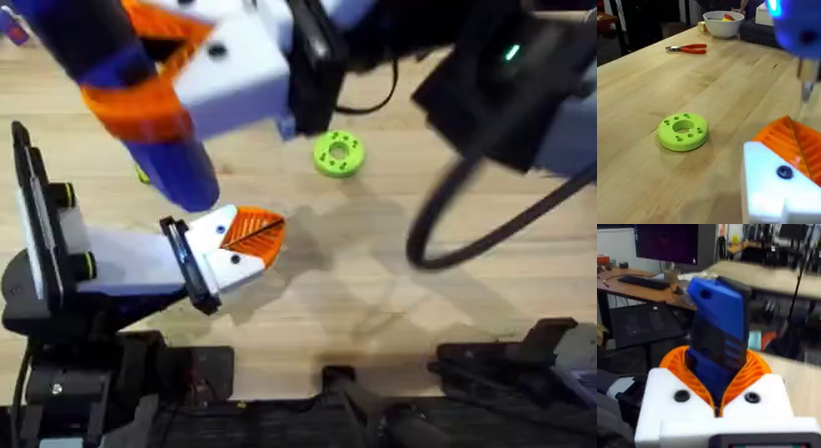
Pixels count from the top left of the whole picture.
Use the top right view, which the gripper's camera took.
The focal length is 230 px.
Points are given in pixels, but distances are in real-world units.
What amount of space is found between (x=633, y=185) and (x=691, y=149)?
10.1cm

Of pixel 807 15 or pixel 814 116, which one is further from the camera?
pixel 814 116

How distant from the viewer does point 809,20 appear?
0.068 m

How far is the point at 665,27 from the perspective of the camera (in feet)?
7.472

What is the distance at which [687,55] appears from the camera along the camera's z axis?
741mm

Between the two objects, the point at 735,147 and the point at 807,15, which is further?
the point at 735,147

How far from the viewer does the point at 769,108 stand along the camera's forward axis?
49.4cm

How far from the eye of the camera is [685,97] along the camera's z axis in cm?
54.0

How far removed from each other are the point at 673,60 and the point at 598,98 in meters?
0.250

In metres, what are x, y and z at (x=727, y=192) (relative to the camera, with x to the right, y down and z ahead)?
(0.026, 0.115, 0.328)

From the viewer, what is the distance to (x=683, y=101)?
52.2 cm

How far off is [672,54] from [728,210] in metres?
0.555

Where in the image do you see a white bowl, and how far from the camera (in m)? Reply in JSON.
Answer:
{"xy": [722, 23], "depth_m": 0.808}

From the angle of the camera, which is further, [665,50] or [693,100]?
[665,50]

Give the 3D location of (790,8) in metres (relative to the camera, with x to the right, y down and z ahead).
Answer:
(0.025, -0.032, 0.069)

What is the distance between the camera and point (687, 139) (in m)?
0.391

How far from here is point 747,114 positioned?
1.577ft

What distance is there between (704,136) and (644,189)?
0.125 metres
